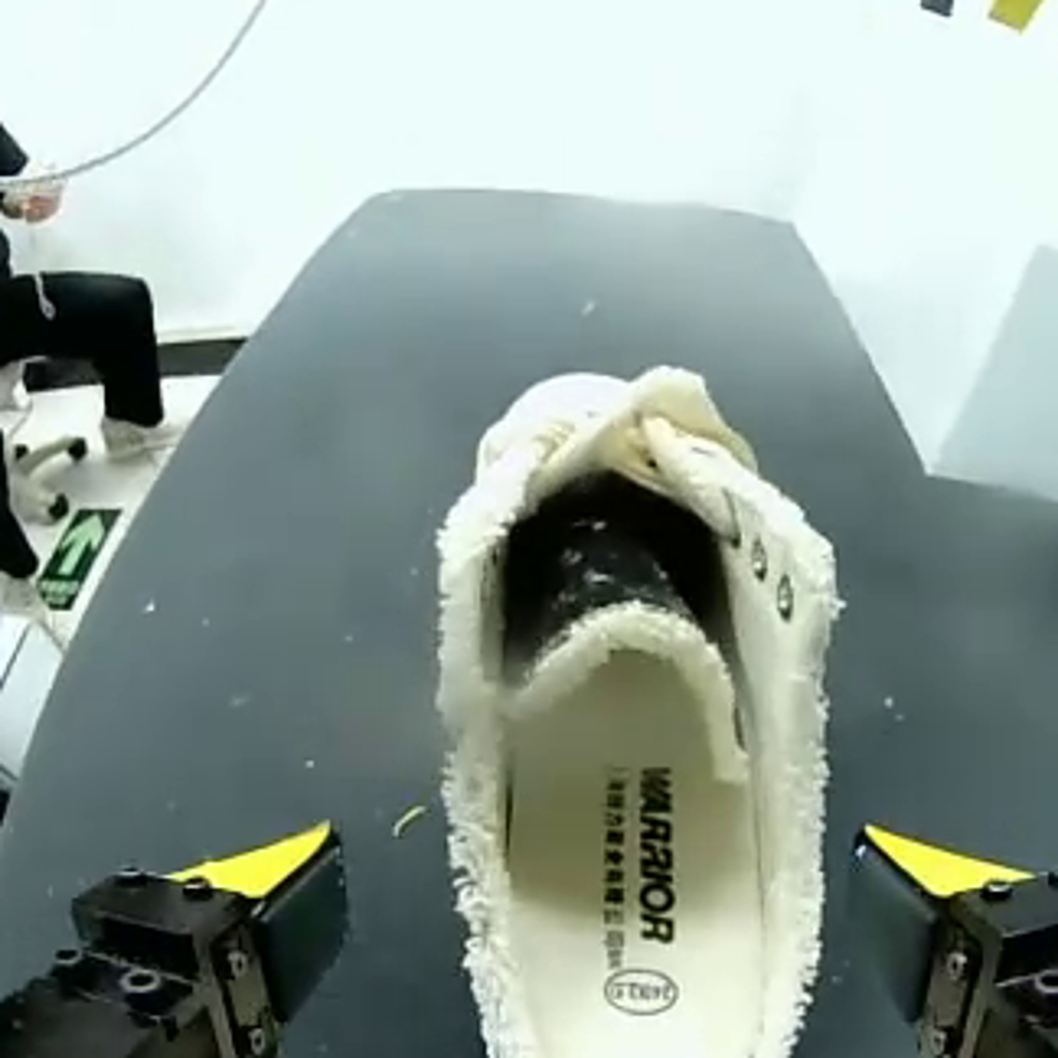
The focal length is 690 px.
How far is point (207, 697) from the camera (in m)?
0.209
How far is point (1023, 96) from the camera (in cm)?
63.5
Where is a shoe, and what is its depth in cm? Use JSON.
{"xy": [641, 602], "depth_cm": 14.0}
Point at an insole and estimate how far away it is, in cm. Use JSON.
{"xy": [635, 873], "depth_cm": 16.4}
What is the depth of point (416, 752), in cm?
20.7
